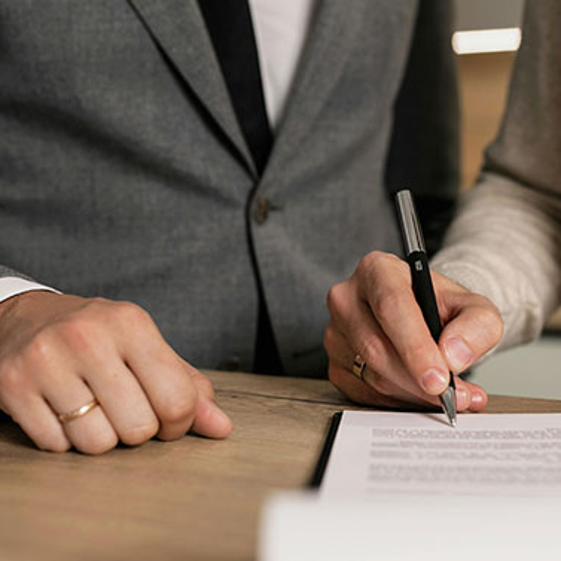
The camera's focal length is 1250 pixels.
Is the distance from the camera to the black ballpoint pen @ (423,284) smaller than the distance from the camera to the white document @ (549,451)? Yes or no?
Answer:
no
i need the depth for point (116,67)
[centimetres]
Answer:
83.9cm
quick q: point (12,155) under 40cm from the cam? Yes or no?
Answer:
no
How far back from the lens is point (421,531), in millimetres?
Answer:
410mm
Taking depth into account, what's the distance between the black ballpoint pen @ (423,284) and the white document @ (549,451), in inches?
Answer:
5.5in
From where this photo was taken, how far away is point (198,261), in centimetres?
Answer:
88.6cm
